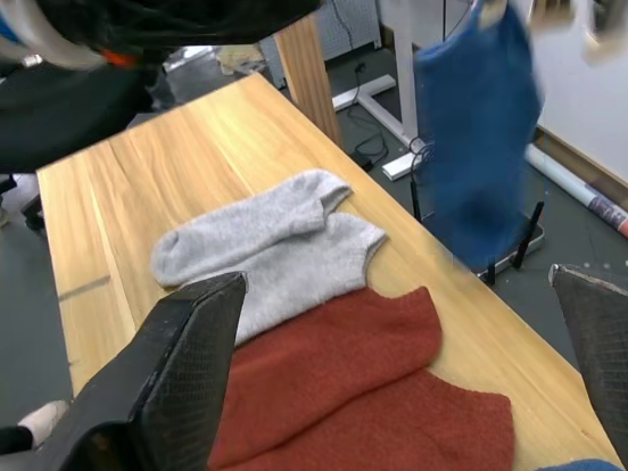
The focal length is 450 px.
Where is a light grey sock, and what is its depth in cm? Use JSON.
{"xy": [229, 236], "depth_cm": 39.3}
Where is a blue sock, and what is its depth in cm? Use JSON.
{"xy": [489, 125], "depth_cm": 27.1}
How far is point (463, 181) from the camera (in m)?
0.292
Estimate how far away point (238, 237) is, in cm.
39.2
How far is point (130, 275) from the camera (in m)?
0.393
